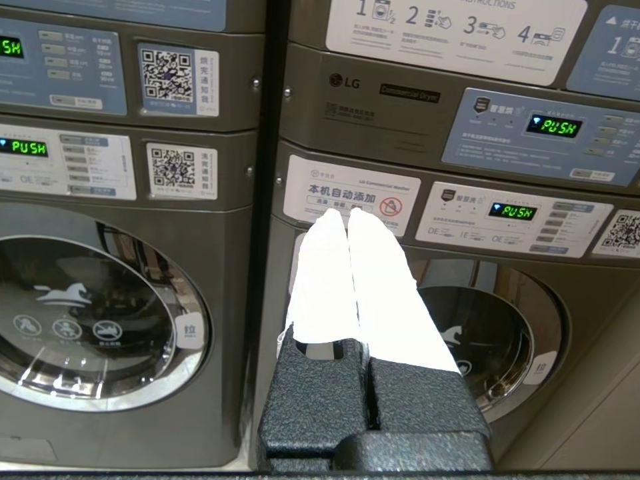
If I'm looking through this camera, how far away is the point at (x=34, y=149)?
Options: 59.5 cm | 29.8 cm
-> 59.5 cm
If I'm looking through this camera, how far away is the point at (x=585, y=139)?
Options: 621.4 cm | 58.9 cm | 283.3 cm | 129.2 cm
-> 58.9 cm
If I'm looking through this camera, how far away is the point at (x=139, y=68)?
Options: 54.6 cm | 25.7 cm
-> 54.6 cm
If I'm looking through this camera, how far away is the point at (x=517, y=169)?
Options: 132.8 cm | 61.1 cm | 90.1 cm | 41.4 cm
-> 61.1 cm
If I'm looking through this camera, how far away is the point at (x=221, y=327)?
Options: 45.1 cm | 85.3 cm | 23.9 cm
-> 85.3 cm
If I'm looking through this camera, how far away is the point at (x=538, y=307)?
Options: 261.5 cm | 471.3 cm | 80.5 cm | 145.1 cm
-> 80.5 cm
